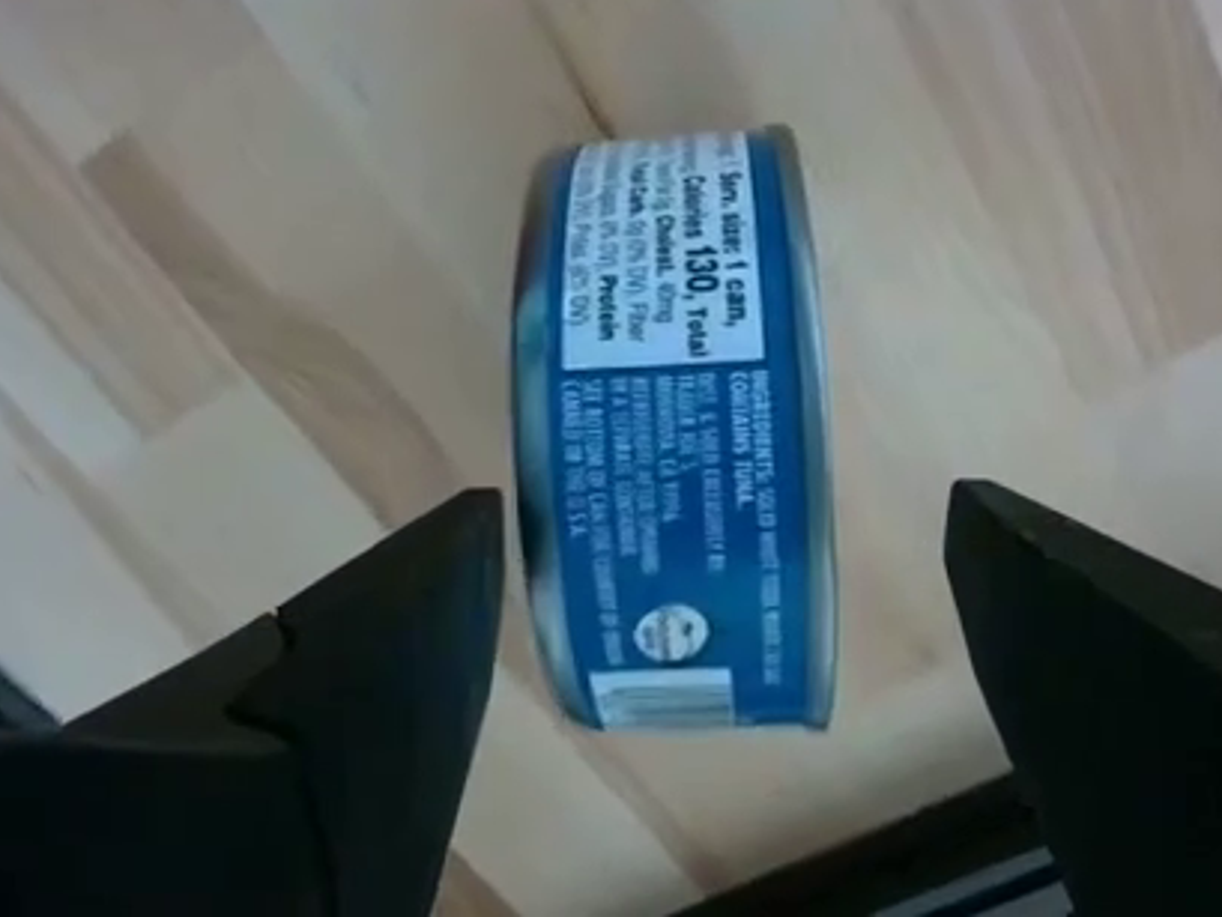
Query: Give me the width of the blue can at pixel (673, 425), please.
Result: 1.3 inches
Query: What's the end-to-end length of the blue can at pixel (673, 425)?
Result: 2.8 inches
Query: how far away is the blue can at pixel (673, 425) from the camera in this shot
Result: 4.0 inches
